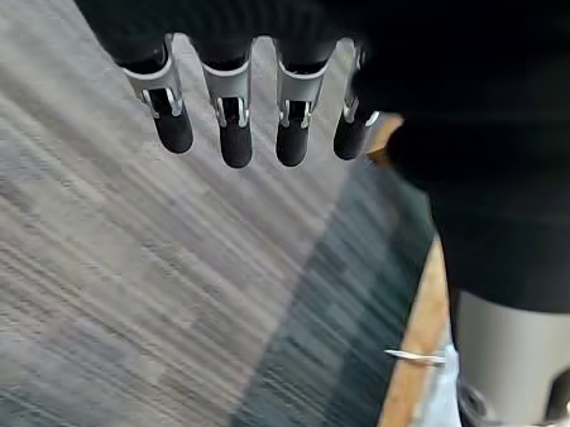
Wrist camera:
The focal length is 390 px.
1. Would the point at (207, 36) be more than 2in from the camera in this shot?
yep
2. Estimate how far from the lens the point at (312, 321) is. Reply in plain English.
From where the picture was taken, the point at (312, 321) is about 78.7cm away.
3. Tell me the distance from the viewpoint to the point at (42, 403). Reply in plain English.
From where the picture was taken, the point at (42, 403) is about 49.6cm away.
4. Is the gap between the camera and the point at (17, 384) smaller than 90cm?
yep
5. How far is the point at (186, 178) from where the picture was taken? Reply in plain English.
Along the camera's viewing axis, the point at (186, 178) is 67.0cm out.
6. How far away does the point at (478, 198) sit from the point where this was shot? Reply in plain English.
The depth of the point at (478, 198) is 6.9cm.
